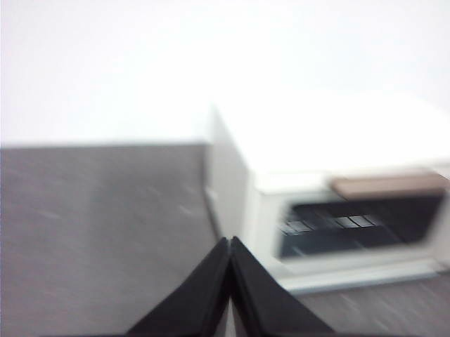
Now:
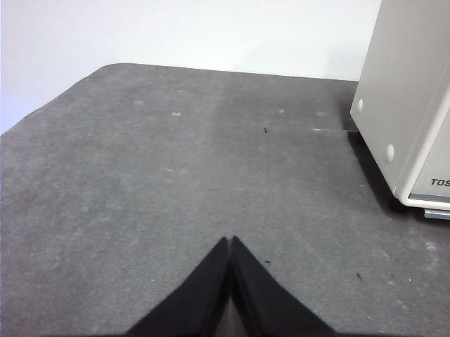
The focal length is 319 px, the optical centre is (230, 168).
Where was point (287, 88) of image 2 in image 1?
[159, 159]
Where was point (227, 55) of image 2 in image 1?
[99, 132]
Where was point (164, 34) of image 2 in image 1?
[28, 120]
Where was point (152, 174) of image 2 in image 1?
[28, 300]
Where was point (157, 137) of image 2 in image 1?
[30, 250]
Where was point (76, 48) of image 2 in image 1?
out of view
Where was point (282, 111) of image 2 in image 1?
[154, 190]
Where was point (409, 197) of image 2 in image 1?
hidden
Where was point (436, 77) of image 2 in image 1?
[239, 208]
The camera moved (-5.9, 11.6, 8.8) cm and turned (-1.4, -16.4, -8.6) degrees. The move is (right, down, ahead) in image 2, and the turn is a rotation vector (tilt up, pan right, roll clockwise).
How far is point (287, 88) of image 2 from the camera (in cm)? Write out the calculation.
In image 1: (159, 159)
Lens distortion: small
Without the rotation = (159, 159) rotated by (1.4, 16.4, 8.6) degrees = (254, 148)
Disparity in y = 148 - 88 = 60 px
Pixels from centre = 148 - 168 = -20 px
Depth = (focal length · move down - pixels from centre · move ahead) / disparity = (319 · 11.6 - (-20) · 8.8) / 60 = (3700.4 - (-176)) / 60 = 3876.4 / 60 = 64.6 cm
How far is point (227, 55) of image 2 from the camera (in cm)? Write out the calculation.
In image 1: (99, 132)
Lens distortion: small
Without the rotation = (99, 132) rotated by (1.4, 16.4, 8.6) degrees = (203, 115)
Disparity in y = 115 - 55 = 60 px
Pixels from centre = 115 - 168 = -53 px
Depth = (focal length · move down - pixels from centre · move ahead) / disparity = (319 · 11.6 - (-53) · 8.8) / 60 = (3700.4 - (-466.4)) / 60 = 4166.8 / 60 = 69.4 cm
